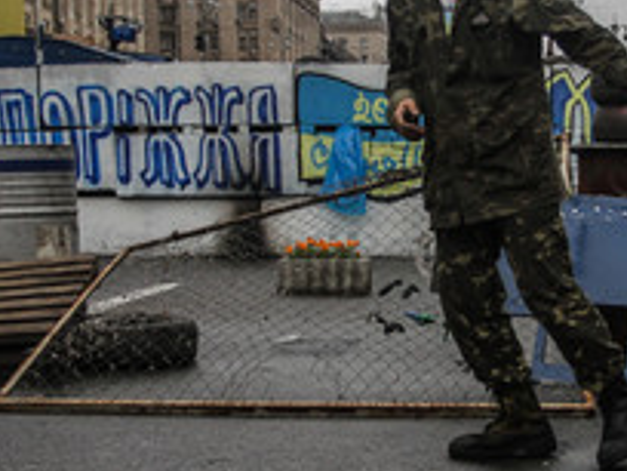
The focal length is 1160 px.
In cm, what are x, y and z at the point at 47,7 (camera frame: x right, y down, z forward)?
(-1628, -1419, 7379)

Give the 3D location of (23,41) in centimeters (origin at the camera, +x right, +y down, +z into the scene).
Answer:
(-504, -343, 2103)

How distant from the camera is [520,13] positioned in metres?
4.03

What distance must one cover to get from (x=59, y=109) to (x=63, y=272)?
9295 mm

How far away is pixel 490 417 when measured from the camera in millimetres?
5068

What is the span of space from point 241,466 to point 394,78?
153cm

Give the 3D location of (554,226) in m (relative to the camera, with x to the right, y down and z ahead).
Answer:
(0.87, -0.03, 4.10)

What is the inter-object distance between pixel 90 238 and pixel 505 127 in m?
12.8

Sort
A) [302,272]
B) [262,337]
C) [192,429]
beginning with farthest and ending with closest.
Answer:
[302,272] → [262,337] → [192,429]

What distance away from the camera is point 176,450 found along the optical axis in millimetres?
4684

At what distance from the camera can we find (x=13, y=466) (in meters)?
4.52

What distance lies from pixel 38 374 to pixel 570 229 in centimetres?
296

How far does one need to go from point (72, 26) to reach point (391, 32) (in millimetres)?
76671

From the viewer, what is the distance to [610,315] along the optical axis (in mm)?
5380

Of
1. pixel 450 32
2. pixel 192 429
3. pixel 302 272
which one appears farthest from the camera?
pixel 302 272

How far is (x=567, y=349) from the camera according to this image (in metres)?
4.11

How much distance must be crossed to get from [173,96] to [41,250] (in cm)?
731

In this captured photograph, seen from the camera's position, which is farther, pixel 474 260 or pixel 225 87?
pixel 225 87

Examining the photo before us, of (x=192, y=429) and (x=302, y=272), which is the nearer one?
(x=192, y=429)

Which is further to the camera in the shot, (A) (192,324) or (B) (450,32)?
(A) (192,324)

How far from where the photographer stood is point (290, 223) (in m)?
15.4

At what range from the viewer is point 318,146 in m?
15.6

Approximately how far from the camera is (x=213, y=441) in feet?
15.8
